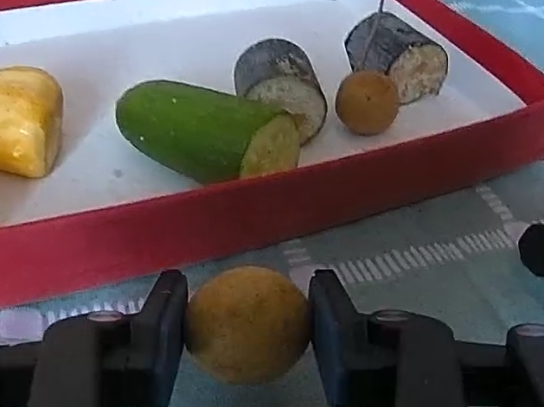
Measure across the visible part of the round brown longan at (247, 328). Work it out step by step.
Physical size ≈ 2.7 cm
Endpoints: (247, 265), (247, 384)
Apparent size = 384 − 265 = 119 px
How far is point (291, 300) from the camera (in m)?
0.14
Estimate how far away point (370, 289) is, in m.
0.20
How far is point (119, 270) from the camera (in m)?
0.19
